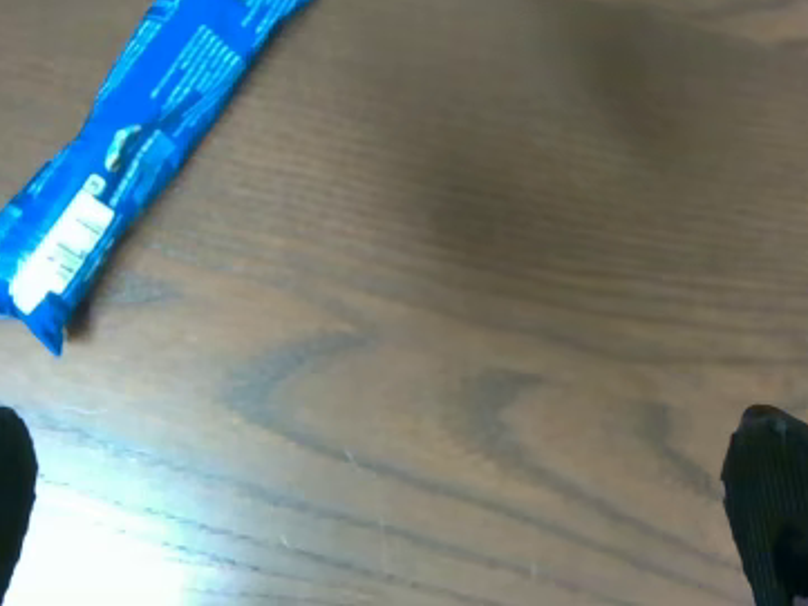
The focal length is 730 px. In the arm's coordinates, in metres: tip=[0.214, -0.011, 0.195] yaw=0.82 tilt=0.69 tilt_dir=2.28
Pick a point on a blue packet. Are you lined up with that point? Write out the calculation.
Blue packet: pixel (224, 3)
Spot straight below the gripper: (321, 415)
Gap right in the picture ~ -0.043 m
Gap up in the picture ~ 0.157 m
Picture right, in the arm's axes = (cos(yaw), sin(yaw)) = (cos(0.82), sin(0.82)) = (0.682, 0.731)
Picture up, in the arm's axes = (-sin(yaw), cos(yaw)) = (-0.731, 0.682)
Move = gap right * picture right + gap up * picture up = -0.043 * (0.682, 0.731) + 0.157 * (-0.731, 0.682) = (-0.144, 0.076) m
Target = tip + move = (0.214, -0.011) + (-0.144, 0.076) = (0.070, 0.065) m
Distance to move = sqrt((-0.144)**2 + 0.076**2) = 0.163 m
Lined up (within 0.02 m)? 0.163 >= 0.02, so no
